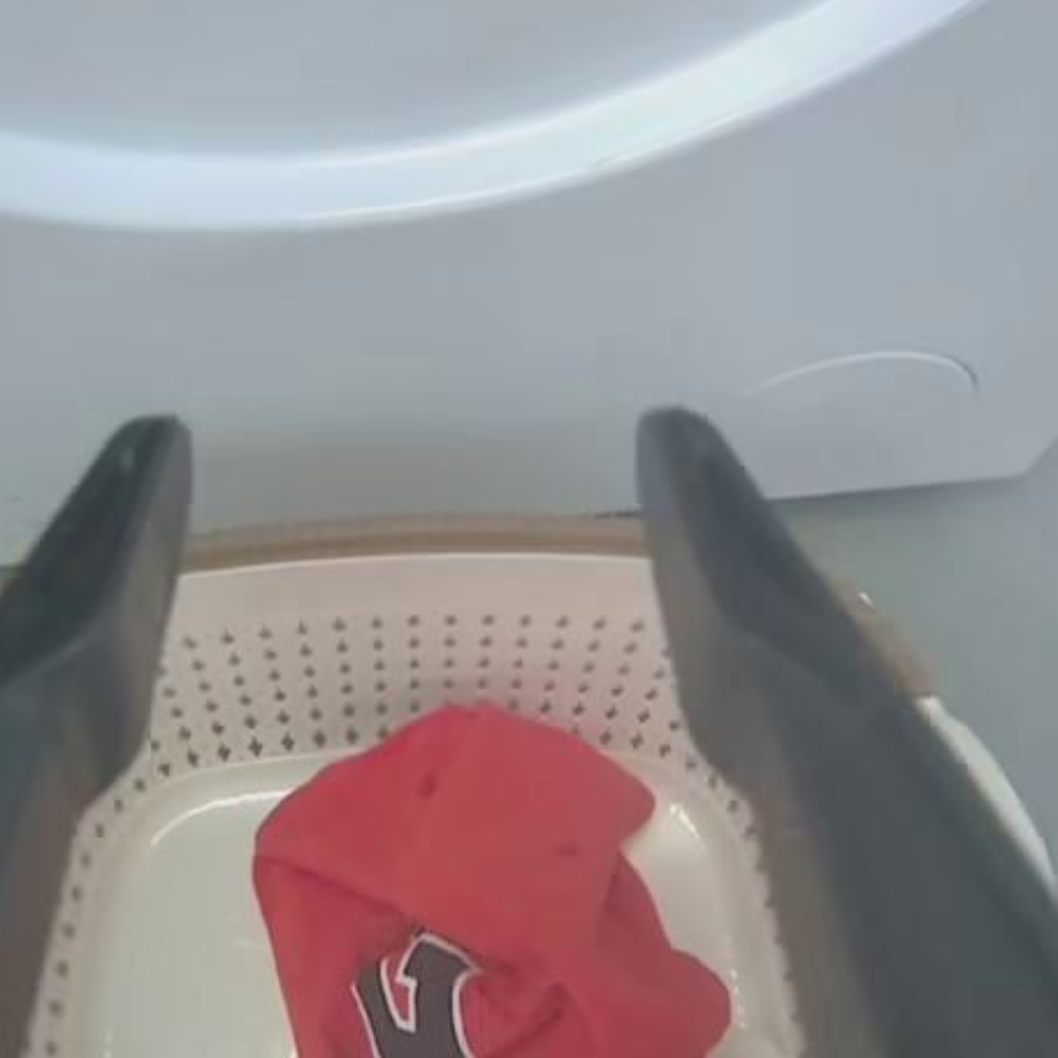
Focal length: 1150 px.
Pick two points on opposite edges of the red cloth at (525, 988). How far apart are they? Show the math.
Physical size ≈ 12.6 cm
Opposite edges: (295, 1041), (680, 953)
Size in the image = √((680 - 295)² + (1041 - 953)²) = 395 px
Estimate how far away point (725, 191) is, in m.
0.330
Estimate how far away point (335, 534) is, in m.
0.358
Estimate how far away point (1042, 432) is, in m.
0.472
